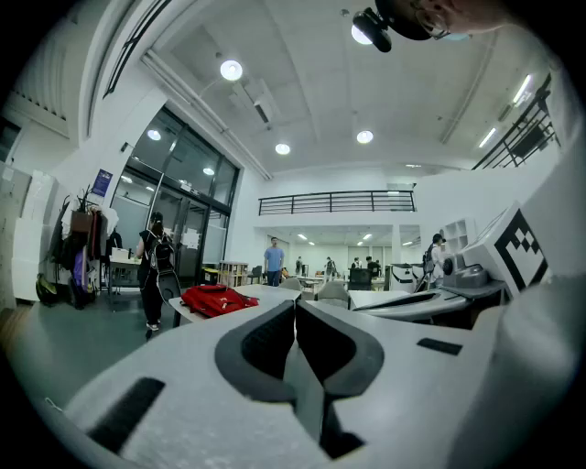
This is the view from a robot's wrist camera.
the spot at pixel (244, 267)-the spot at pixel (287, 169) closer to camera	The spot at pixel (244, 267)
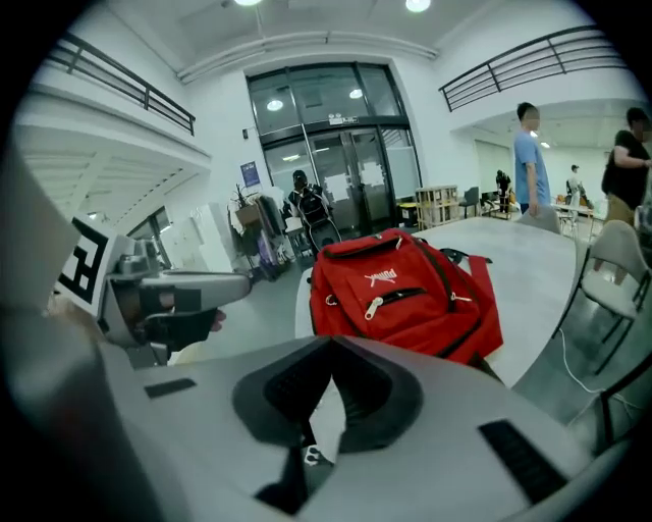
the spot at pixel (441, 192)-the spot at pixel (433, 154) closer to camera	The spot at pixel (441, 192)
